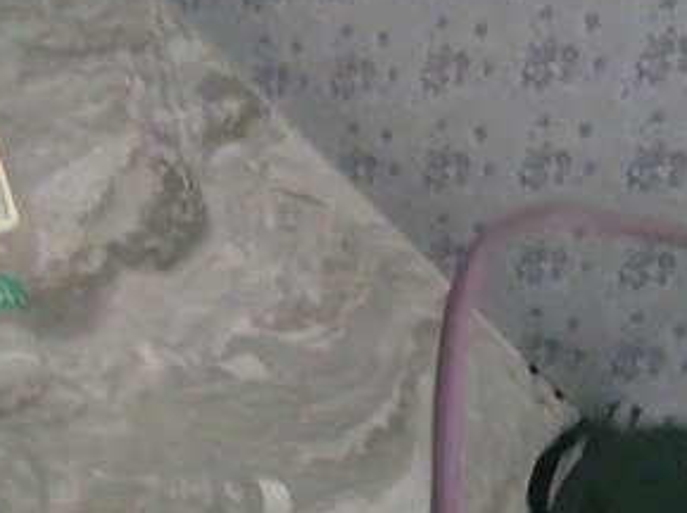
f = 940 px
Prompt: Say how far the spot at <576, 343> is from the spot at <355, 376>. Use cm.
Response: Around 27 cm, point to point.

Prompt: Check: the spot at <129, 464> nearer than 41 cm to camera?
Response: No

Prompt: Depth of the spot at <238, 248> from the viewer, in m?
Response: Somewhere near 0.67 m.

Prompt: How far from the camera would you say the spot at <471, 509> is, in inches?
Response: The depth is 26 in.

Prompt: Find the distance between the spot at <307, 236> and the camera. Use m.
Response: It's roughly 0.72 m from the lens.

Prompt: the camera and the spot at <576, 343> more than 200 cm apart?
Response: No

